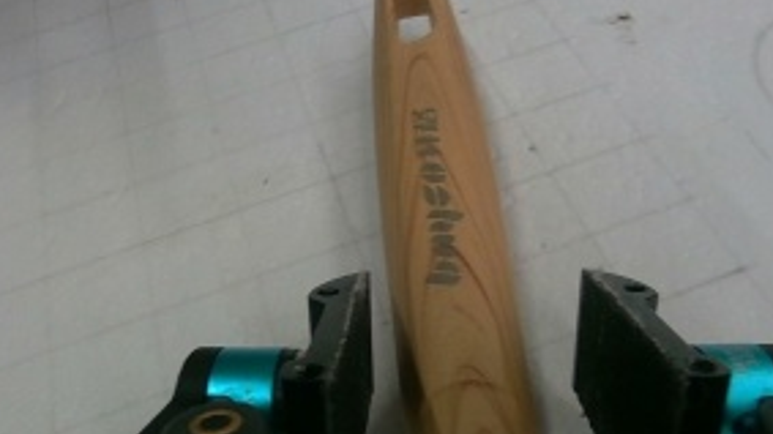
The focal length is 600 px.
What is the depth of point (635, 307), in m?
0.08
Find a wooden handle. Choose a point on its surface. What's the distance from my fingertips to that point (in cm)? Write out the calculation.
Where the fingertips would meet: pixel (463, 333), depth ≈ 11.2 cm
Wooden handle: pixel (449, 266), depth ≈ 10.4 cm
Forward = object depth - fingertip depth = 10.4 - 11.2 = -0.8 cm
Right of the fingertips ≈ -0.3 cm
Down from the fingertips ≈ -1.2 cm
Distance = √(forward² + right² + down²) = √((-0.8)² + (-0.3)² + (-1.2)²) = 1.5 cm
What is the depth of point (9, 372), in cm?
12.8
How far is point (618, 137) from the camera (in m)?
0.14
